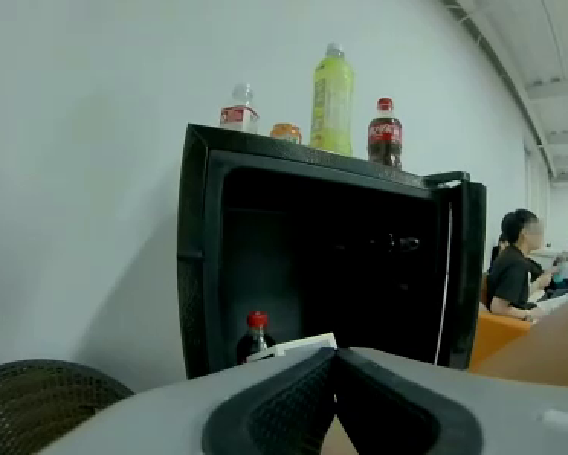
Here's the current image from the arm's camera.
> Point column 219, row 350 and point column 391, row 67: distance?
Options: 67.7 cm | 117.8 cm | 205.0 cm
117.8 cm
> Need the farther of point column 219, row 350 and point column 416, row 55 from the camera.
Options: point column 416, row 55 | point column 219, row 350
point column 416, row 55
> Which one is closer up, point column 391, row 67 or point column 445, row 301?
Options: point column 445, row 301 | point column 391, row 67
point column 445, row 301
> What depth does the camera see point column 226, row 49 at?
Options: 57.3 cm | 12.0 cm | 26.3 cm | 124.8 cm
57.3 cm
